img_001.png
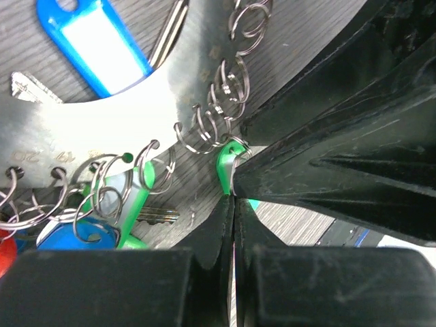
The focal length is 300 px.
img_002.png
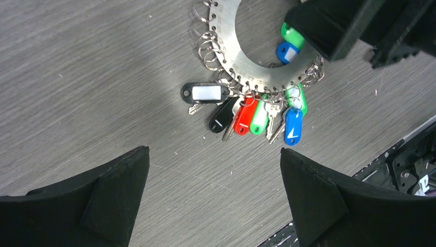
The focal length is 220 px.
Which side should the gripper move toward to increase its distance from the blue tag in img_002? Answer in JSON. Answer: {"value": "left"}
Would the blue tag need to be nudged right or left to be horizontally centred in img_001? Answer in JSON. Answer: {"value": "right"}
